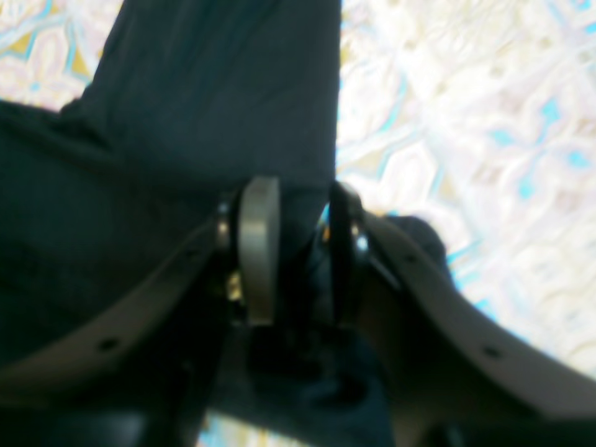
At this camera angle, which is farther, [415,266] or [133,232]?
[133,232]

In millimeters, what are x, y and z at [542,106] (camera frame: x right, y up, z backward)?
(136, 65, -189)

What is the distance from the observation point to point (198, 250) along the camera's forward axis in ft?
0.283

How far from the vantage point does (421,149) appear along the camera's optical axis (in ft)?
0.625

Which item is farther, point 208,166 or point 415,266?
point 208,166

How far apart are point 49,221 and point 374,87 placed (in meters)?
0.194

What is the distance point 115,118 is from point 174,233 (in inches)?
2.80

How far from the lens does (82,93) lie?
0.190m

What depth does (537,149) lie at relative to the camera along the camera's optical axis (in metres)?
0.186

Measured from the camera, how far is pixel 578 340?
17.3 cm

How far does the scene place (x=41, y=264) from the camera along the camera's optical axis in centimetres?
17.6

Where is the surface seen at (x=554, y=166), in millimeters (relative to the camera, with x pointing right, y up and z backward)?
(139, 31, -184)

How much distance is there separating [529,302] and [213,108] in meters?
0.196

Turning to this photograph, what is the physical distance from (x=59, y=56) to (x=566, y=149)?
0.307 m

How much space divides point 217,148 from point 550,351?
202 mm

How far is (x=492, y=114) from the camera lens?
0.190 metres

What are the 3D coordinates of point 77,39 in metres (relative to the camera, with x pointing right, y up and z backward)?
(-0.141, 0.118, -0.215)

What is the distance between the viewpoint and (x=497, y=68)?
19.4cm

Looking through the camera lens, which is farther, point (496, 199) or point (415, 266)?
point (496, 199)

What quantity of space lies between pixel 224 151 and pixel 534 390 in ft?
0.540

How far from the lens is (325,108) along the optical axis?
0.187 metres
